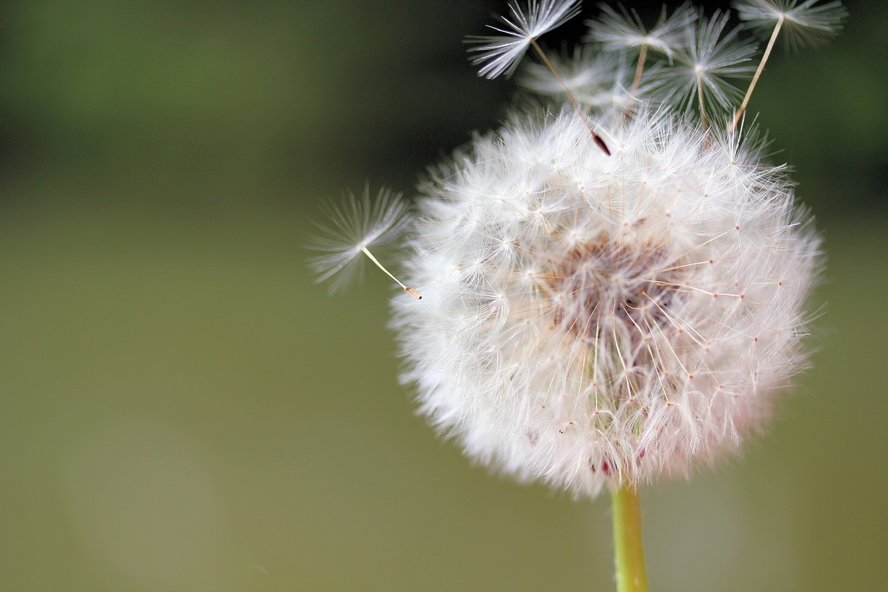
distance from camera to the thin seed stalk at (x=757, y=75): 84 millimeters.
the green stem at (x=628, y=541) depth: 85 millimeters.
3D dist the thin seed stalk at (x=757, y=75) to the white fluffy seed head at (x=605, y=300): 23 millimeters.
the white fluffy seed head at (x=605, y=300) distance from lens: 85 millimeters.
